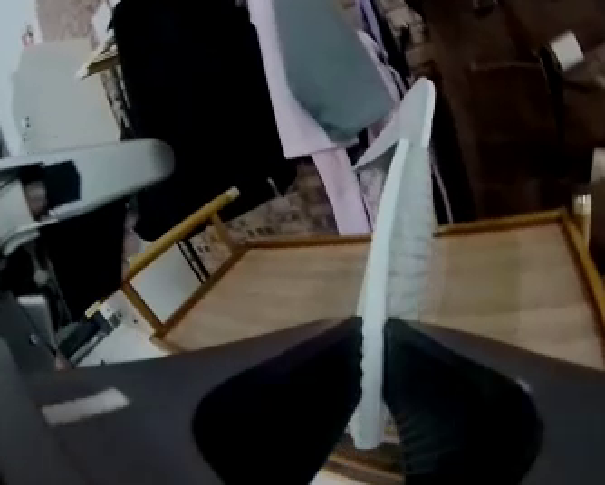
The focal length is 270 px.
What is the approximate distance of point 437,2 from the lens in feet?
0.850

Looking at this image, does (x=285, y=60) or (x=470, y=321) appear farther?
(x=285, y=60)

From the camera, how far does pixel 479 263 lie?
0.296 m

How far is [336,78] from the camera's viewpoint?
336mm

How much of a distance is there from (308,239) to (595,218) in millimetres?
511

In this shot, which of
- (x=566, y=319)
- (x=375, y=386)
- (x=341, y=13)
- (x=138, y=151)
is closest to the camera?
(x=375, y=386)

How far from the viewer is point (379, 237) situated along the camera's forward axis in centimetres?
11.5

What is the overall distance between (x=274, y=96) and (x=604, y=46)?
0.473 metres

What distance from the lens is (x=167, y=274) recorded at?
172.1cm

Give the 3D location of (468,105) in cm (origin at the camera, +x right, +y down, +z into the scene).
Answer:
(24.4, -20.2, 32.3)

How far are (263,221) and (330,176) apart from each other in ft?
2.531

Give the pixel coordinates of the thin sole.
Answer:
(397, 227)

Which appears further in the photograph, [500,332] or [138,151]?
[500,332]

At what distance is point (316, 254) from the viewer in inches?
20.15

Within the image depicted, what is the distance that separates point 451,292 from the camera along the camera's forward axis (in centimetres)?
28.7

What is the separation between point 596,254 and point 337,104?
511 mm

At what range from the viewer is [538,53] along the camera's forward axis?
7.94 inches

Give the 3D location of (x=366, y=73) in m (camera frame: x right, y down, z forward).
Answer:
(0.082, -0.238, 0.331)
